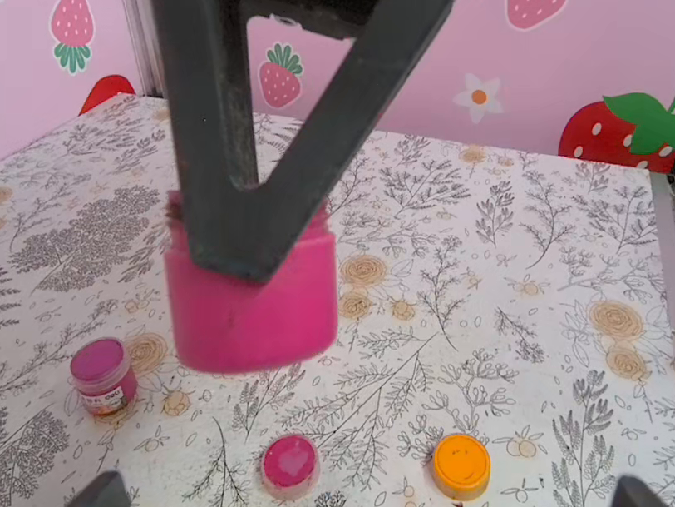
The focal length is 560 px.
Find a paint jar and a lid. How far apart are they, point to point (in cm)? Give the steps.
Paint jar: at (102, 373), depth: about 33.9 cm
Lid: at (463, 466), depth: about 30.9 cm
Gap in the image plane: about 21.8 cm
Depth gap = 33.9 - 30.9 = 3.0 cm
Total distance = sqrt(gap in the image plane^2 + depth gap^2) = sqrt(21.8^2 + 3.0^2) = 22.0 cm
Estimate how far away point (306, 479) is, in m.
0.303
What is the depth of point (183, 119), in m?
0.090
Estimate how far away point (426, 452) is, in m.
0.326
